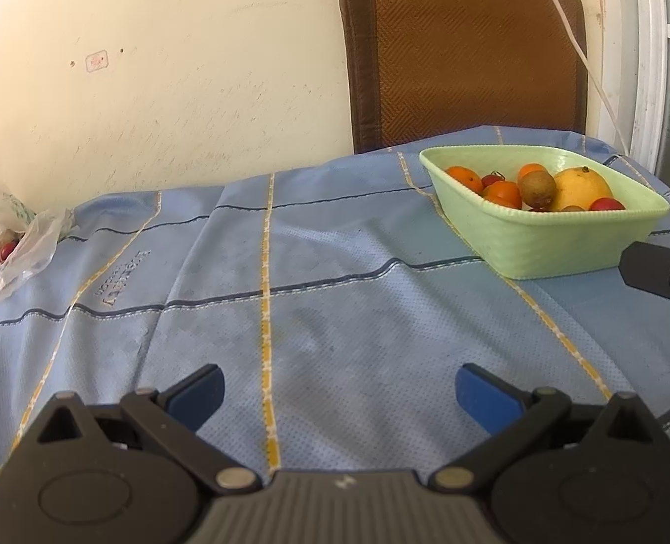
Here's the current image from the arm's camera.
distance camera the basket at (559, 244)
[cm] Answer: The basket at (559, 244) appears at a camera distance of 19.0 centimeters.
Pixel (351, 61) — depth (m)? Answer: The distance between the lens and pixel (351, 61) is 0.389 meters.
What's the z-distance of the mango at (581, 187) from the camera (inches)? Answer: Measured from the camera, the mango at (581, 187) is 8.6 inches away.
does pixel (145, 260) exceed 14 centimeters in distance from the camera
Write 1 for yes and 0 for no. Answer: 1
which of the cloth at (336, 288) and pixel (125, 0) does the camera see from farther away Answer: Between the cloth at (336, 288) and pixel (125, 0), the object deeper in the scene is pixel (125, 0).
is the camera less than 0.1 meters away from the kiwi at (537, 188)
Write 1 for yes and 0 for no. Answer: 0
